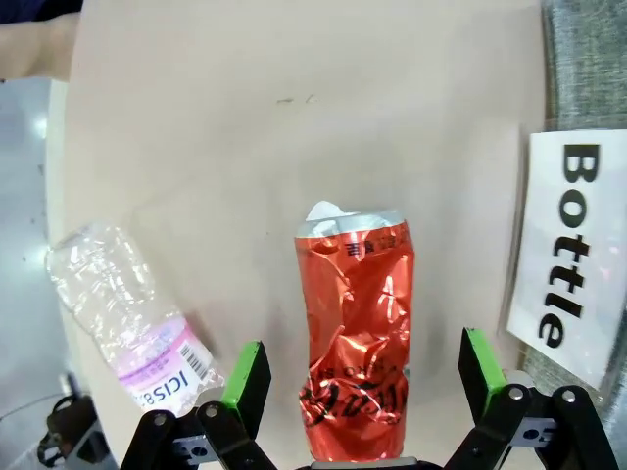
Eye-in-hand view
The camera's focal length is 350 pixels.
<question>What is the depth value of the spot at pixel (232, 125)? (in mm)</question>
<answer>183 millimeters</answer>
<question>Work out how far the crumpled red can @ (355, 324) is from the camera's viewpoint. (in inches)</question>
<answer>5.8 inches</answer>
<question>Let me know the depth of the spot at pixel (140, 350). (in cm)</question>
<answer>16.4 centimeters</answer>
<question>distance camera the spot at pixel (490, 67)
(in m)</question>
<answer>0.158 meters</answer>
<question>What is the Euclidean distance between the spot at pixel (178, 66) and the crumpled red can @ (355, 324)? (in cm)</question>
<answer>17.7 centimeters</answer>
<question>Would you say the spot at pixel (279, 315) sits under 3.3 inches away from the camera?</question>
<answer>no</answer>
